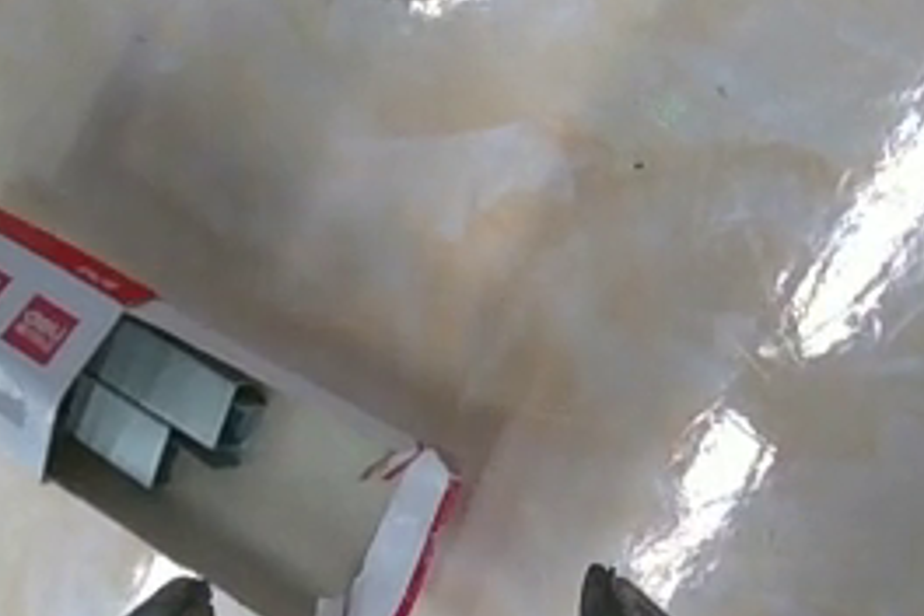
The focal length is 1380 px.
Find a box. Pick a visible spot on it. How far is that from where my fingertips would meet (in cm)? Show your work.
Where the fingertips would meet: at (399, 607), depth ≈ 14.9 cm
Box: at (313, 523), depth ≈ 21.7 cm
Ahead = object depth − fingertip depth = 21.7 − 14.9 = 6.8 cm
Right of the fingertips ≈ -1.5 cm
Down from the fingertips ≈ -0.4 cm
Total distance = √(ahead² + right² + down²) = √(6.8² + (-1.5)² + (-0.4)²) = 7.0 cm
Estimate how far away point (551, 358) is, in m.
0.22
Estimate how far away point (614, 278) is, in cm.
21.0
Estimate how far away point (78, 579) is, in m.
0.28
